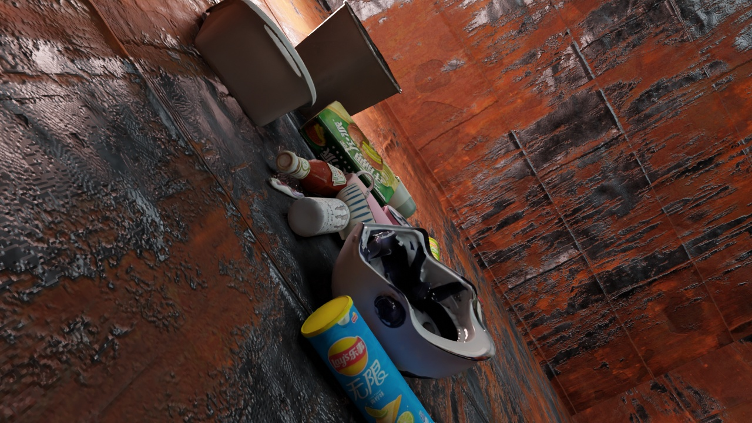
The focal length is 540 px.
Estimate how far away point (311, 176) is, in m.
0.894
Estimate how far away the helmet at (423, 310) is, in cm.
77.0
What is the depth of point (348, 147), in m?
1.138
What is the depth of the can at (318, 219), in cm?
84.8
